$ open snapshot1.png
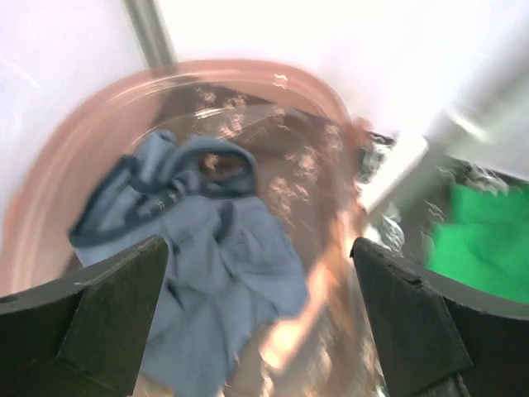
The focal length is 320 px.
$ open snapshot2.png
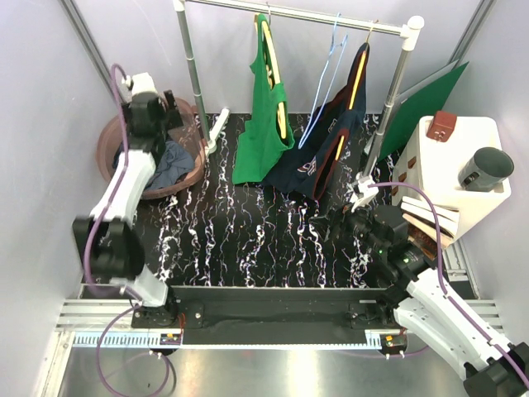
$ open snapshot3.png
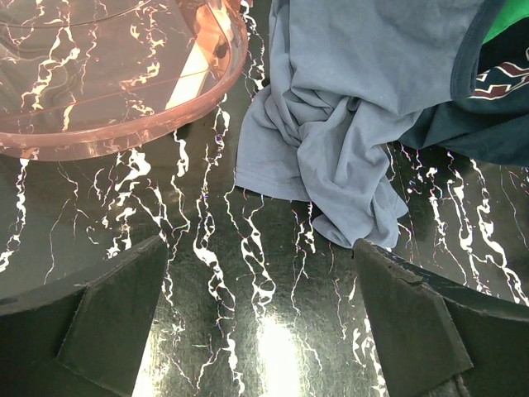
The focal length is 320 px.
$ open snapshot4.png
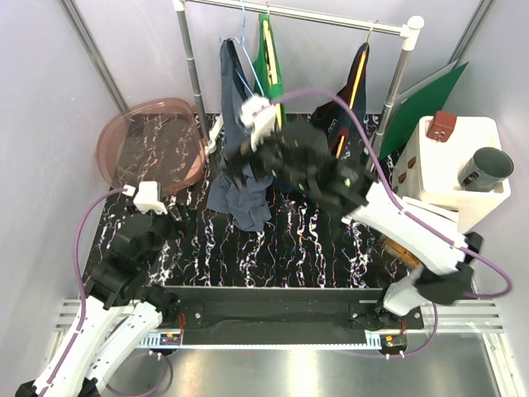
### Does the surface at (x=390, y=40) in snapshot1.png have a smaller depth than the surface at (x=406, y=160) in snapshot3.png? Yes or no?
Yes.

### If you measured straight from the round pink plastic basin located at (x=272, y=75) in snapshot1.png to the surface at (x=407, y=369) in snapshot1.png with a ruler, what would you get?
0.399 m.

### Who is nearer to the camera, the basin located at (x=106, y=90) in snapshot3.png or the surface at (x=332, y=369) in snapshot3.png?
The surface at (x=332, y=369) in snapshot3.png.

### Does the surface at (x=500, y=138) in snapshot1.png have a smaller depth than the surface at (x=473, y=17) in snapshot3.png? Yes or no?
No.

